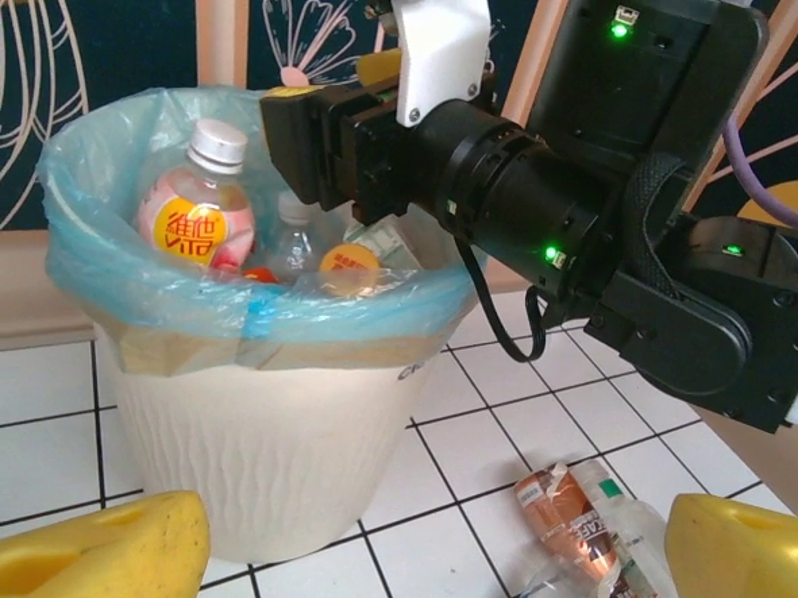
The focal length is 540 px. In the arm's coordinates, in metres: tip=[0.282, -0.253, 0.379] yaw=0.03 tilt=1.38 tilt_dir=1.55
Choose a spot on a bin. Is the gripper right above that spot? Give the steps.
Bin: pixel (269, 443)
Where the gripper would land: below the picture
Error right in the picture ≈ -0.050 m
Error up in the picture ≈ 0.152 m
Picture right, in the arm's axes = (cos(yaw), sin(yaw)) = (cos(0.03), sin(0.03)) = (1.000, 0.030)
Picture up, in the arm's axes = (-sin(yaw), cos(yaw)) = (-0.030, 1.000)
Move = error right · picture right + error up · picture up = -0.050 · (1.000, 0.030) + 0.152 · (-0.030, 1.000) = (-0.055, 0.150) m
New position = tip + move = (0.282, -0.253) + (-0.055, 0.150) = (0.227, -0.103) m
Length of the move = √((-0.055)² + 0.150²) = 0.160 m
Lined up (within 0.02 m)? 0.160 ≥ 0.02, so no
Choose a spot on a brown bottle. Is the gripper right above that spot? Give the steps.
Brown bottle: pixel (556, 516)
Where the gripper would land: below the picture
Error right in the picture ≈ 0.199 m
Error up in the picture ≈ 0.221 m
Picture right, in the arm's axes = (cos(yaw), sin(yaw)) = (cos(0.03), sin(0.03)) = (1.000, 0.030)
Picture up, in the arm's axes = (-sin(yaw), cos(yaw)) = (-0.030, 1.000)
Move = error right · picture right + error up · picture up = 0.199 · (1.000, 0.030) + 0.221 · (-0.030, 1.000) = (0.192, 0.227) m
New position = tip + move = (0.282, -0.253) + (0.192, 0.227) = (0.474, -0.026) m
Length of the move = √(0.192² + 0.227²) = 0.297 m
Lined up (within 0.02 m)? 0.297 ≥ 0.02, so no
